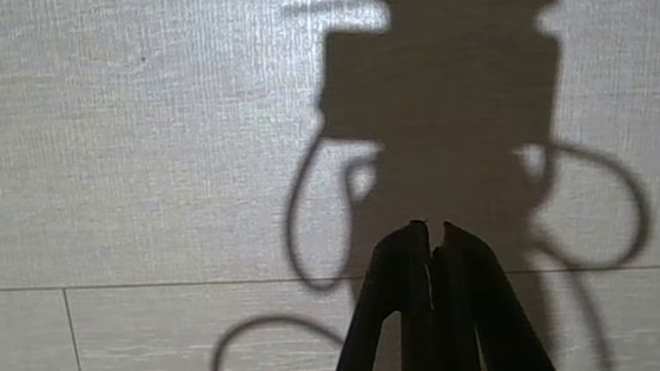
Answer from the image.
Question: How far does the camera sit from the point at (282, 130)? Give it in inches. Answer in JSON.
Answer: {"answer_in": 17.6}

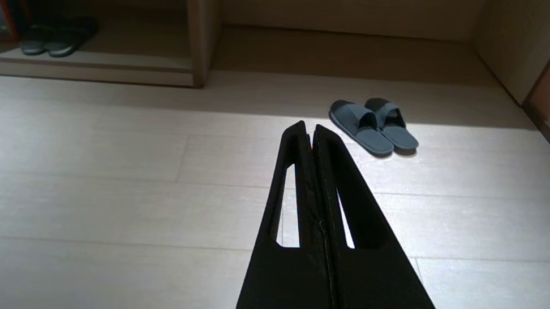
Question: How far does the camera sit from the point at (219, 125)? Give it in inches. Answer in JSON.
Answer: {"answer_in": 45.4}

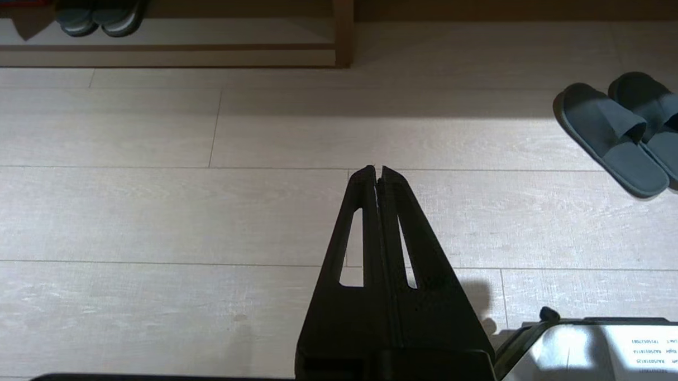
Question: How far does the camera sit from the point at (647, 146)? Give it in inches. Answer in JSON.
Answer: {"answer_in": 28.1}

